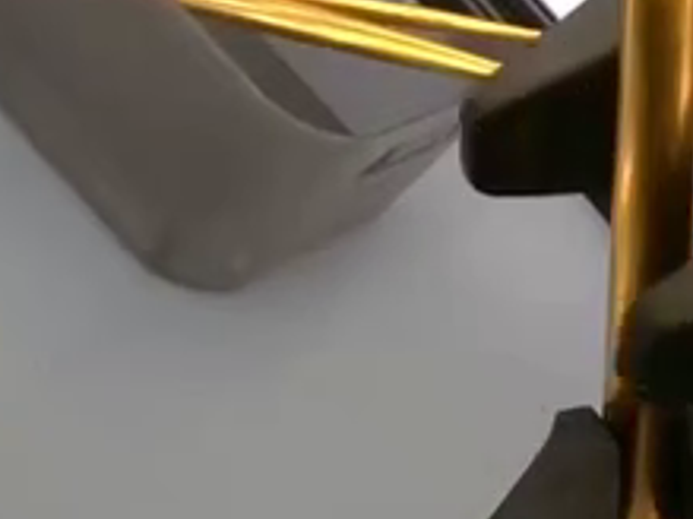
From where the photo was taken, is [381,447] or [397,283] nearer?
[381,447]

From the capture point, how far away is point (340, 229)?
35.5 centimetres

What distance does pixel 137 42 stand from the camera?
0.931ft

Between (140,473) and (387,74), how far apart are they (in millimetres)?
167

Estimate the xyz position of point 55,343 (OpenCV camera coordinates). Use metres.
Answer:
(-0.075, 0.022, 0.291)

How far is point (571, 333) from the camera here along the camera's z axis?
0.404 meters

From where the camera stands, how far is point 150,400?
0.293m

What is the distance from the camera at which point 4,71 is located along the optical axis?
0.325 metres

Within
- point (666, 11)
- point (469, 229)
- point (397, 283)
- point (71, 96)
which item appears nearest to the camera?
point (666, 11)

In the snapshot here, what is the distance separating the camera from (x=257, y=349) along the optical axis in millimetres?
323

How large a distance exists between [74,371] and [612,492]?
0.226 meters

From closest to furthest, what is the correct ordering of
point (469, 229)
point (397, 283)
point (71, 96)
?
point (71, 96) < point (397, 283) < point (469, 229)

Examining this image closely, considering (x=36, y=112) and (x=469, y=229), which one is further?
(x=469, y=229)

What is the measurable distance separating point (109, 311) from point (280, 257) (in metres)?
0.055

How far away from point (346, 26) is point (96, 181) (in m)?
0.091

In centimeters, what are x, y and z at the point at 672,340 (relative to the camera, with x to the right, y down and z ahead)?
(2.6, 0.6, 7.9)

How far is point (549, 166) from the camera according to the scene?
0.098 meters

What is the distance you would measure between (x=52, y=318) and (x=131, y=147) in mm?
51

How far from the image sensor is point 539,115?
0.309 feet

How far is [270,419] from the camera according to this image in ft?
1.010

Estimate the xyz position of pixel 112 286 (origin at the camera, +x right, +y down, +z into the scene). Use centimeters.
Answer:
(-6.5, 0.8, 31.2)

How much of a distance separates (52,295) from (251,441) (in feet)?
0.220

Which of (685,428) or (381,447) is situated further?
(381,447)
